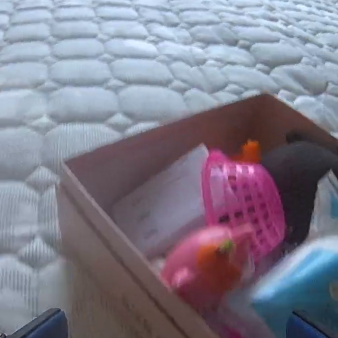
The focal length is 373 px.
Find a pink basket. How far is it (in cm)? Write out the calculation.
Pixel: (244, 199)
Endpoints: (203, 165), (283, 241)
Apparent span = √((283 - 203)² + (241 - 165)²) = 110 px
True span ≈ 6.4 cm
Depth = focal length · true span / apparent span = 373 · 6.4 / 110 = 21.7 cm
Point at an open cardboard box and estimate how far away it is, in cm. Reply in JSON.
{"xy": [124, 273], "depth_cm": 18.1}
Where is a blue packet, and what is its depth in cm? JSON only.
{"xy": [323, 288], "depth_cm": 16.8}
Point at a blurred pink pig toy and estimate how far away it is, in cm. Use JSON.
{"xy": [204, 263], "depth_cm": 15.7}
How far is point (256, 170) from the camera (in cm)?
20.9
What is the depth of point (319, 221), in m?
0.20
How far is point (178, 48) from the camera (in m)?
0.47
